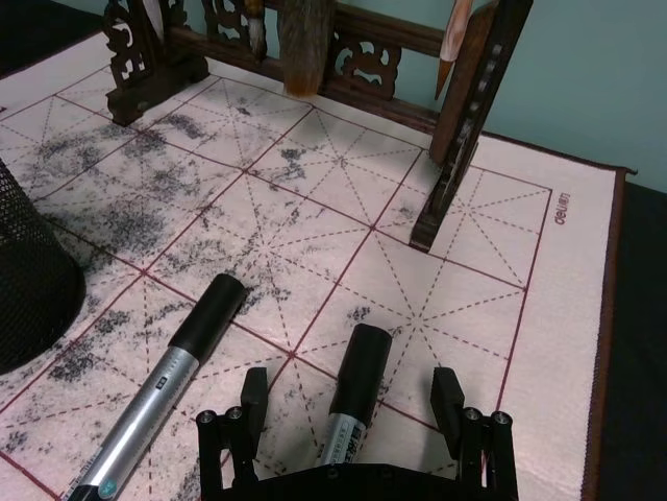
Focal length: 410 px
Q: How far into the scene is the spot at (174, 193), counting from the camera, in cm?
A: 27.6 cm
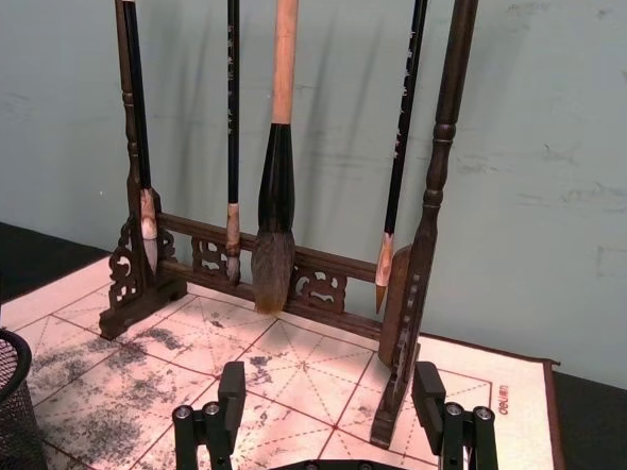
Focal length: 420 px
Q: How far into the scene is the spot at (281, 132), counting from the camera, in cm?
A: 26.6 cm
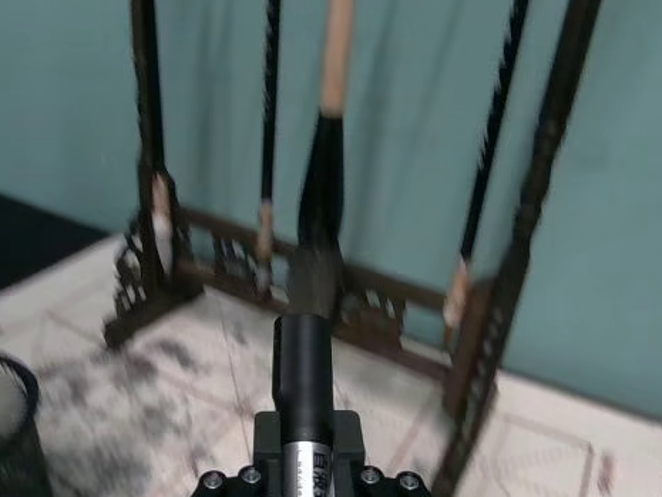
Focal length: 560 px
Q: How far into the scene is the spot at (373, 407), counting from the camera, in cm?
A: 37.7 cm
